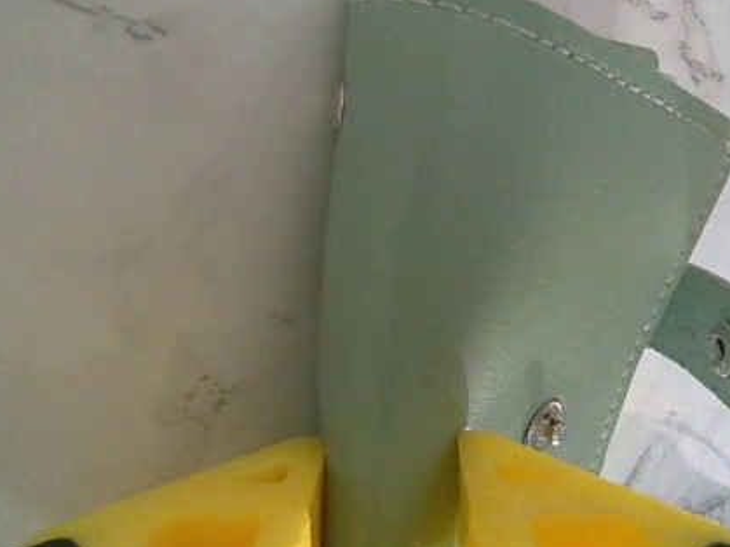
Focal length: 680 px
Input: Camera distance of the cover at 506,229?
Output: Approximately 3.2 inches
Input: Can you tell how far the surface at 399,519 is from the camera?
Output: Approximately 3.3 inches
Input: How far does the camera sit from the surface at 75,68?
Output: Approximately 2.5 inches
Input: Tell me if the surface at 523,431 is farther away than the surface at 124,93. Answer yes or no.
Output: Yes
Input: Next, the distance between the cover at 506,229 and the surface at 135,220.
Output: Approximately 1.7 inches
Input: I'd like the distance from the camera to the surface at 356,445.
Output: Approximately 3.2 inches
